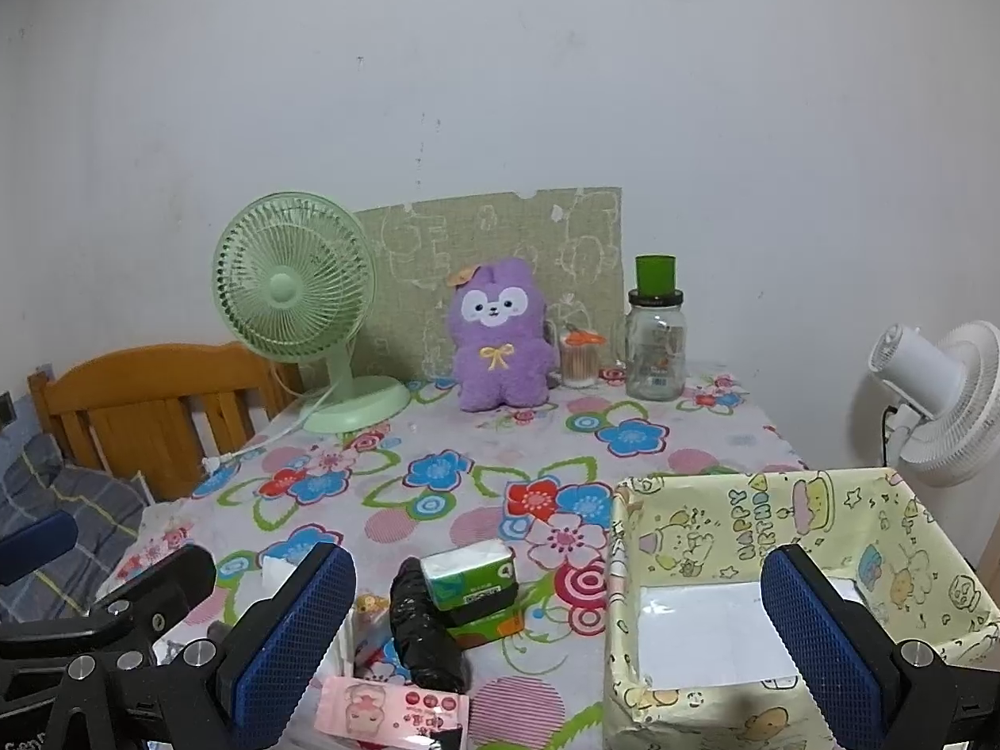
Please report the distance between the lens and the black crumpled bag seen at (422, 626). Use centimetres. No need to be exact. About 26 centimetres from the camera.
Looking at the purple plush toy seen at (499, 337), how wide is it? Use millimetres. That'd be about 125 millimetres.
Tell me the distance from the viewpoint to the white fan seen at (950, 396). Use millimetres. The white fan seen at (950, 396) sits about 581 millimetres away.
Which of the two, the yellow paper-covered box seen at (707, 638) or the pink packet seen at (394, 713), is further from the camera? The more distant is the yellow paper-covered box.
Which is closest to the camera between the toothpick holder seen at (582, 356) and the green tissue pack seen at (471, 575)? The green tissue pack is nearer.
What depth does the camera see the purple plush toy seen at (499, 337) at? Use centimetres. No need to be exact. It's about 64 centimetres away.
